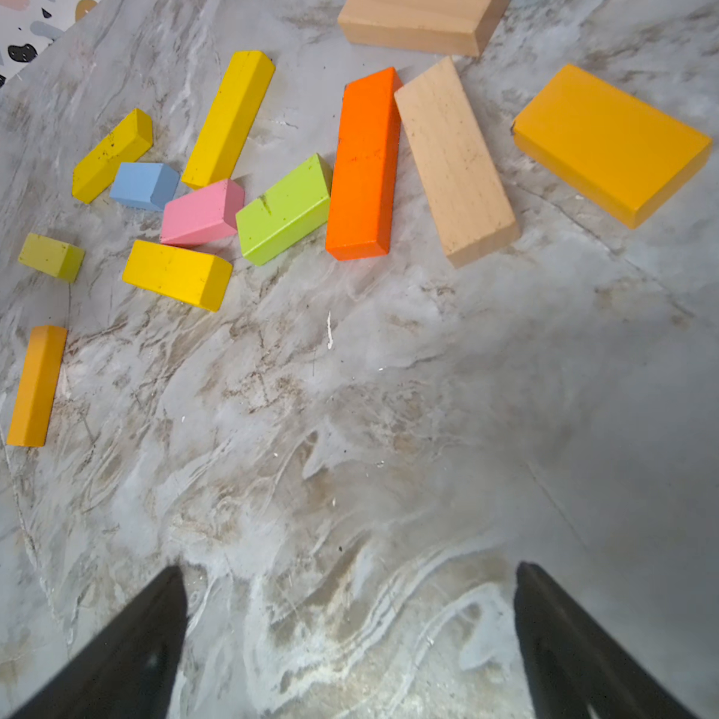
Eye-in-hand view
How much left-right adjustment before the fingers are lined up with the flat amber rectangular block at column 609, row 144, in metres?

right 0.090 metres

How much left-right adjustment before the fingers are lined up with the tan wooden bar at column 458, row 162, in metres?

right 0.043 metres

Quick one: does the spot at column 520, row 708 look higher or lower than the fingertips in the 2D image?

lower

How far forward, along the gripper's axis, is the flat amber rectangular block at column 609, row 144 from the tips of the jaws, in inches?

roughly 3.8 inches

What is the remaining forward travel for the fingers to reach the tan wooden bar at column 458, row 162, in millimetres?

roughly 124 millimetres

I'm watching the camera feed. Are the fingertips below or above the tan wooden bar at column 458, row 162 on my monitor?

below

